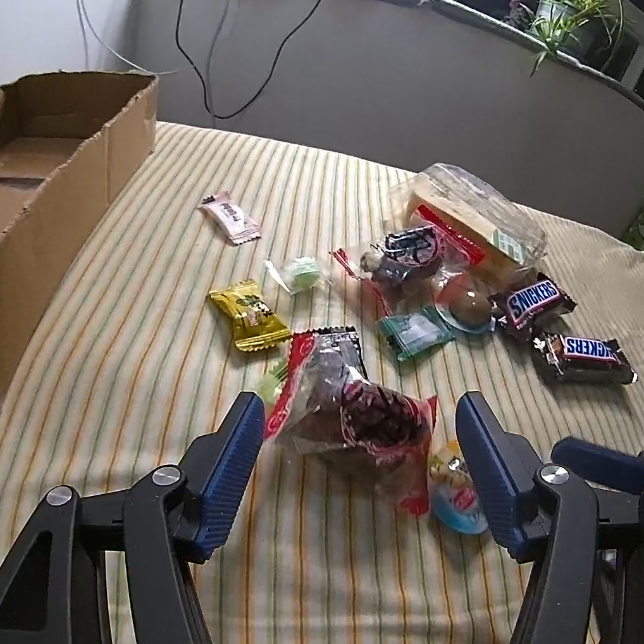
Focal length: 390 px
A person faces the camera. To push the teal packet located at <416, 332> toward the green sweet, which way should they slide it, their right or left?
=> right
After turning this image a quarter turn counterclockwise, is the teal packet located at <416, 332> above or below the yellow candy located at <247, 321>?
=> above
